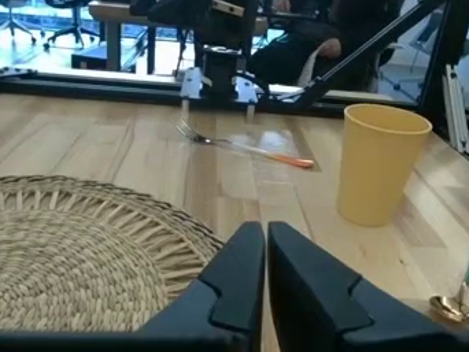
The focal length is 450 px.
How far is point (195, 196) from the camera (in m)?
0.472
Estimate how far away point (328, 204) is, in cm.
48.3
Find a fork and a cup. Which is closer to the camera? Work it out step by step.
Fork: at (303, 163), depth ≈ 57.4 cm
Cup: at (386, 133), depth ≈ 39.0 cm
Comparison: 39.0 < 57.4
Answer: cup
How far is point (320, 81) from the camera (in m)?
0.765
